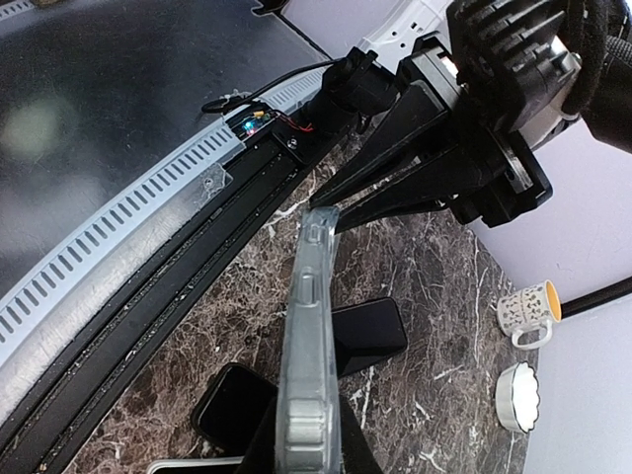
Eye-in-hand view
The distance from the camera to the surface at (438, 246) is 22.2 in.
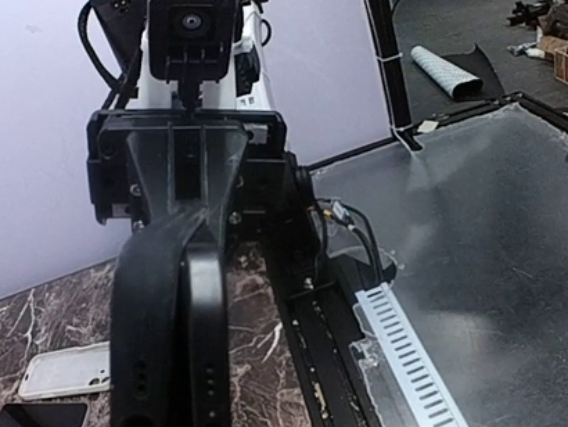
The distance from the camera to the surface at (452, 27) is 157.5 in.
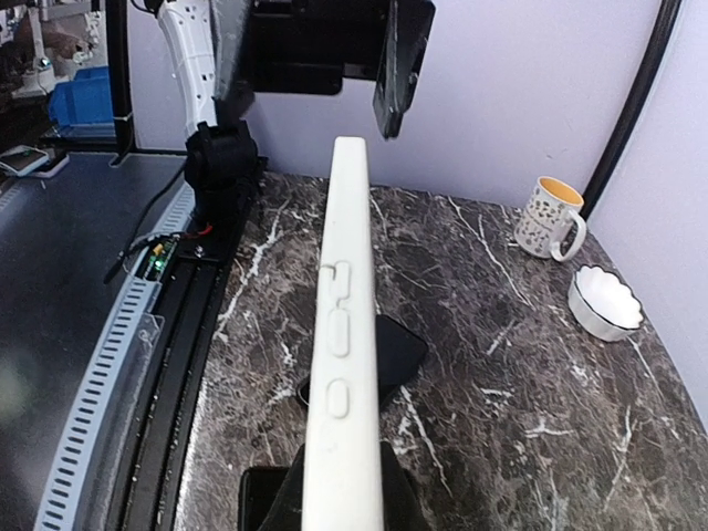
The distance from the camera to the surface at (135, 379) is 12.9 in.
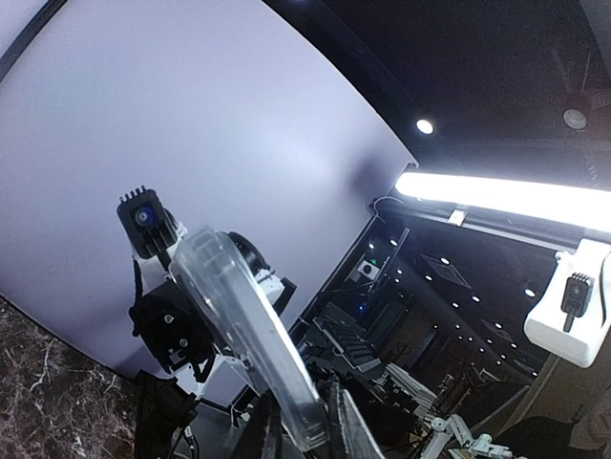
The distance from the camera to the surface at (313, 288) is 33.8 in.
